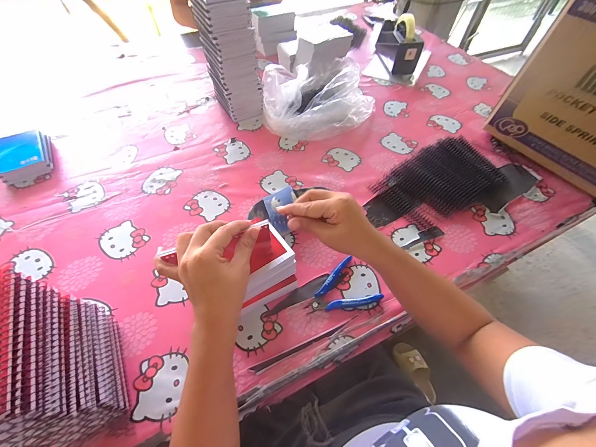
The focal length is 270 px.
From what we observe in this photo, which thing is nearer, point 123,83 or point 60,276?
point 60,276

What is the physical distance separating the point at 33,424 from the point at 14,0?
5.706 ft

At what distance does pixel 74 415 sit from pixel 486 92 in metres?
1.135

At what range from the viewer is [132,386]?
14.40 inches

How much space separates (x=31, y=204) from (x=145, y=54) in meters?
0.678

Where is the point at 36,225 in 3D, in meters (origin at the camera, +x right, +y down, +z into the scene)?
(-0.501, 0.004, 0.517)

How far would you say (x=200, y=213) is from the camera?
1.776 ft

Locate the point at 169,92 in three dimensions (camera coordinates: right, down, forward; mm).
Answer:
(-381, -389, 799)

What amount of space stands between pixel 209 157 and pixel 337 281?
415mm

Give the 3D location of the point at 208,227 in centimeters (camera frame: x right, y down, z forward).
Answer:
(-10.4, 0.5, 31.5)

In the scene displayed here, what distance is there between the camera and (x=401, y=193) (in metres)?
0.563

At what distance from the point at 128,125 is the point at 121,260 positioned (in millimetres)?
401

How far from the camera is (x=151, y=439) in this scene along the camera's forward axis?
336mm

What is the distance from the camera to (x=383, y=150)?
659mm

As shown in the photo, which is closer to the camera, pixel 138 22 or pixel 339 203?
pixel 339 203

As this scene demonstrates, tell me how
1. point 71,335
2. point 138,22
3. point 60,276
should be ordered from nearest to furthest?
point 71,335, point 60,276, point 138,22

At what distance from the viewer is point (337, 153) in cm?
64.7

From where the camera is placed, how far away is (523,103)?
595 mm

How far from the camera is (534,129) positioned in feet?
1.973

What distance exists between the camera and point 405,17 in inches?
32.63

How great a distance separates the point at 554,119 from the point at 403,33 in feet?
1.649

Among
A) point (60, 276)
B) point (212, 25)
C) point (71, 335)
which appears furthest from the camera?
point (212, 25)

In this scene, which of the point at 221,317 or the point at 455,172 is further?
the point at 455,172
